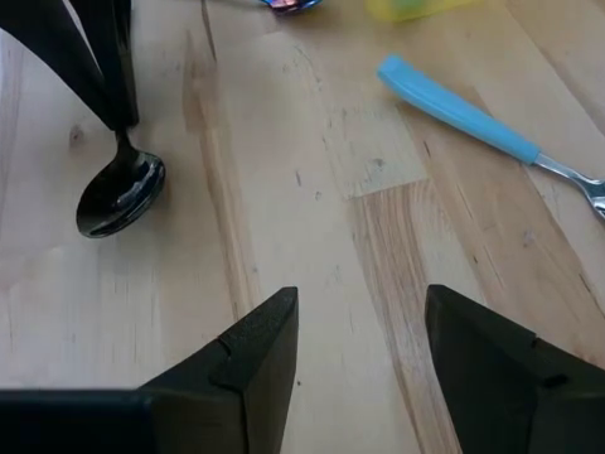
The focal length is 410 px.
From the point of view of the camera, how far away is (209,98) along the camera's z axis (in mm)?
232

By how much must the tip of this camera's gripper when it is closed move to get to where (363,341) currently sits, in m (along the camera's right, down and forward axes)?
(0.007, 0.025, 0.050)

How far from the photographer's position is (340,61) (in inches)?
9.17

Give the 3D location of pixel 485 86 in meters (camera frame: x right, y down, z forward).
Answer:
(0.097, -0.074, 0.210)

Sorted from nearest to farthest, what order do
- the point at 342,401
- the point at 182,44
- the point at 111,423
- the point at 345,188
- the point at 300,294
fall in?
the point at 111,423 < the point at 342,401 < the point at 300,294 < the point at 345,188 < the point at 182,44

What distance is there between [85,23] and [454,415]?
0.727 feet

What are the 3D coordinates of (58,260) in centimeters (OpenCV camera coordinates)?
(-11.3, 1.6, 19.5)

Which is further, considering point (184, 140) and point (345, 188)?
point (184, 140)

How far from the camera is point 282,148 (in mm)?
209

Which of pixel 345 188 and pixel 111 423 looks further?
pixel 345 188

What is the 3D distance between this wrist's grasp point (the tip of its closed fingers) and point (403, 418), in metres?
0.063

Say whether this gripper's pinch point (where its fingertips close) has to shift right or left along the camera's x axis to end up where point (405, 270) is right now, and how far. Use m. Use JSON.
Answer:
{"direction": "right", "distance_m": 0.027}

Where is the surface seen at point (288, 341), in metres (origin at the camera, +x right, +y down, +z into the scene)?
(-0.003, 0.024, 0.087)

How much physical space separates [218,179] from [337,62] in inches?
3.83

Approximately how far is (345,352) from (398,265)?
4.2 cm

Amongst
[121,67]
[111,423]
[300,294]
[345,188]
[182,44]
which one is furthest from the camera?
[182,44]

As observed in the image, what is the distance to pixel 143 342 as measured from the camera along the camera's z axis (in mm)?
171

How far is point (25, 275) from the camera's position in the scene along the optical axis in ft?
0.636

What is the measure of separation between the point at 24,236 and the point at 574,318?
24.8 cm

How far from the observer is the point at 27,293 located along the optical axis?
18.9cm

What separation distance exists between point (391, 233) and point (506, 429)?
117 mm

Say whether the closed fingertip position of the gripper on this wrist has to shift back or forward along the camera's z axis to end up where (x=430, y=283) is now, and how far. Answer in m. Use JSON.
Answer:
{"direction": "forward", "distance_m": 0.057}

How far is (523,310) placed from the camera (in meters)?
0.155

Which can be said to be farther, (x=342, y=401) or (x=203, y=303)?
(x=203, y=303)

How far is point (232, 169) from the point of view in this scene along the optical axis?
206 millimetres

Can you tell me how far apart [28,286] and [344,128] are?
6.56 inches

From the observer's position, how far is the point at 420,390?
0.484ft
